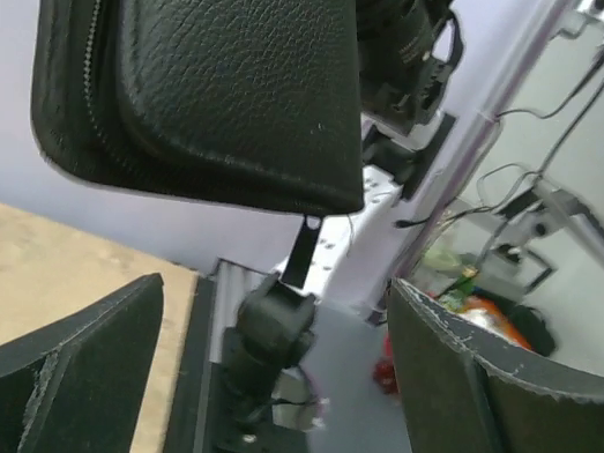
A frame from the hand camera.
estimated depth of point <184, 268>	0.739 m
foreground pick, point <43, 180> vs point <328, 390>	Point <328, 390>
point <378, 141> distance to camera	0.584 m
